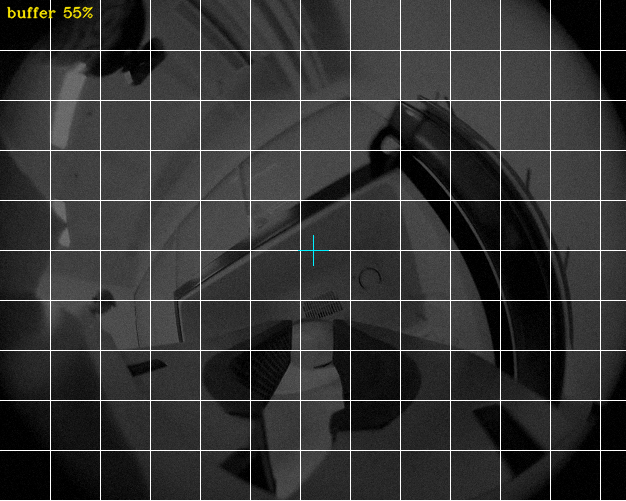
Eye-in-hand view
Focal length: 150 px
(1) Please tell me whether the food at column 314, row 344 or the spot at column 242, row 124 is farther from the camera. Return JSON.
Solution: {"value": "spot at column 242, row 124"}
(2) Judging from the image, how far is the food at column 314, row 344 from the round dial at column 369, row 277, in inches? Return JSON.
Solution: {"value_in": 7.2}
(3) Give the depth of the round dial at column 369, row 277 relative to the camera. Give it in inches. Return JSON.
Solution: {"value_in": 11.2}
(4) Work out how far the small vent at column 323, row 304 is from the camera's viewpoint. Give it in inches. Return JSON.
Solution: {"value_in": 12.2}
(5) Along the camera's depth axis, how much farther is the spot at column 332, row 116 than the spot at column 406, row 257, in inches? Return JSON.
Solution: {"value_in": 26.4}
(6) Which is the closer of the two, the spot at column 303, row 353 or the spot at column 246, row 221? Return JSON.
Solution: {"value": "spot at column 303, row 353"}
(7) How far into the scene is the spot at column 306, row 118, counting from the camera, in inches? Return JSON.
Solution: {"value_in": 35.7}
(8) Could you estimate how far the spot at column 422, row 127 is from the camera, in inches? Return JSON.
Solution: {"value_in": 2.6}
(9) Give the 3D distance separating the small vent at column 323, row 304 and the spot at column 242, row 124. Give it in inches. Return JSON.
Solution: {"value_in": 76.0}
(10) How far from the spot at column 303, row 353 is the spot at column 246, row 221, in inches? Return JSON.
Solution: {"value_in": 34.8}
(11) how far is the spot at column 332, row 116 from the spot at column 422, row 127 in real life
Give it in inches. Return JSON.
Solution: {"value_in": 44.6}
